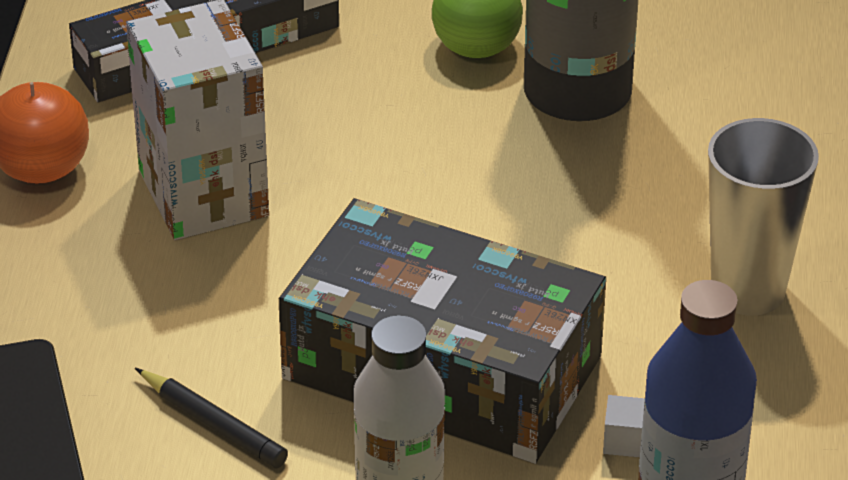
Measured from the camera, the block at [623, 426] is 5.4 feet away.
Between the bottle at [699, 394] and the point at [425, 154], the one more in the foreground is the bottle at [699, 394].
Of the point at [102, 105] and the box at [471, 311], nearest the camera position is the box at [471, 311].
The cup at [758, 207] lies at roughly 5.5 feet from the camera.
